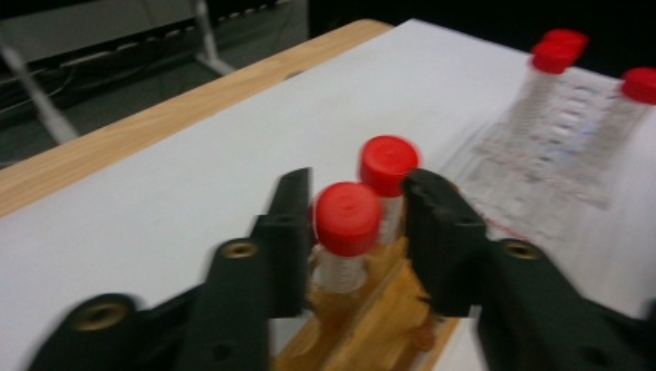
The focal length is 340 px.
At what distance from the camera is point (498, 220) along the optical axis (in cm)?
23.8

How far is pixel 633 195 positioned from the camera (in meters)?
0.29

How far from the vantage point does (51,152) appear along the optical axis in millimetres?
344

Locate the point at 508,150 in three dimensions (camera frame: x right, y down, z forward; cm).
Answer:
(11.7, -2.3, 21.7)

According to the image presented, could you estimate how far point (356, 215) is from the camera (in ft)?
0.29

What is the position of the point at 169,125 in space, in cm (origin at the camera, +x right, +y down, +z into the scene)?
(-17.9, -6.8, 37.8)

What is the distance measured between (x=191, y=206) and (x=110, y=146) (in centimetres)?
15.6

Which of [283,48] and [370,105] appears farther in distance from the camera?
[283,48]

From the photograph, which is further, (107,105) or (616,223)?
(107,105)

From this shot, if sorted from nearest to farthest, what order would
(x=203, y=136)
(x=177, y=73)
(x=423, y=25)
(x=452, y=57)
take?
1. (x=203, y=136)
2. (x=452, y=57)
3. (x=423, y=25)
4. (x=177, y=73)

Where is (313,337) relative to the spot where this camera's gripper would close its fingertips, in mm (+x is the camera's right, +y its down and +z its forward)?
(-15, 45, 2)

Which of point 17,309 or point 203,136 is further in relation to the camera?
point 203,136

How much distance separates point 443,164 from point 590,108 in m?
0.12

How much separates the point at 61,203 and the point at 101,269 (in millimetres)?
84

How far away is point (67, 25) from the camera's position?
1.28 m

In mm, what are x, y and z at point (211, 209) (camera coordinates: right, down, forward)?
(-93, 19, 268)

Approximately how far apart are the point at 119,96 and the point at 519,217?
5.715 feet

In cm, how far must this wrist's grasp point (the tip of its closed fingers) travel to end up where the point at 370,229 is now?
2.8

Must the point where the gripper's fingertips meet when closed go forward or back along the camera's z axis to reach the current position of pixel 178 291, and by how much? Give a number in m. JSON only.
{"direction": "forward", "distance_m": 0.105}

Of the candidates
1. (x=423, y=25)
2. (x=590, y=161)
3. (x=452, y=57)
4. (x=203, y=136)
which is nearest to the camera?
(x=590, y=161)

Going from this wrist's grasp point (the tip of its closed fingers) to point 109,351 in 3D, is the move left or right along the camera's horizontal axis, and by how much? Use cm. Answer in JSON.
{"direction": "left", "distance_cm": 4.2}

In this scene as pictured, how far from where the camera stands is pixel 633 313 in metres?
0.21

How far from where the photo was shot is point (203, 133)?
336 mm

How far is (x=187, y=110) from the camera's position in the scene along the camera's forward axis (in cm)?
40.0

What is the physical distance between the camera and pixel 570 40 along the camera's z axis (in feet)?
0.65

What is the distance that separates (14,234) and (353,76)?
1.192ft

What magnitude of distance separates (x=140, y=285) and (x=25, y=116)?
168.7cm
